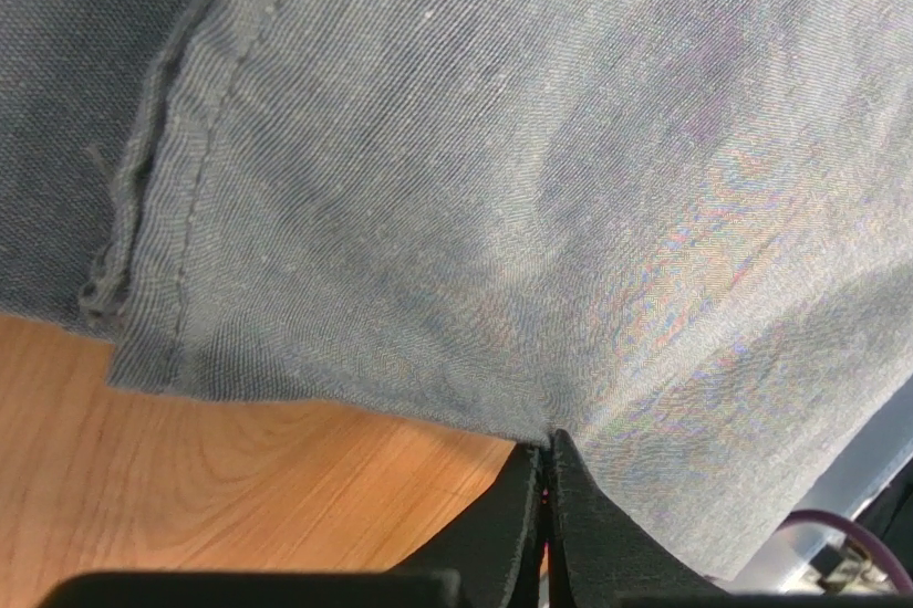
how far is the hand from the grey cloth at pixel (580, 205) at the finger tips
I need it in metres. Around 0.050m
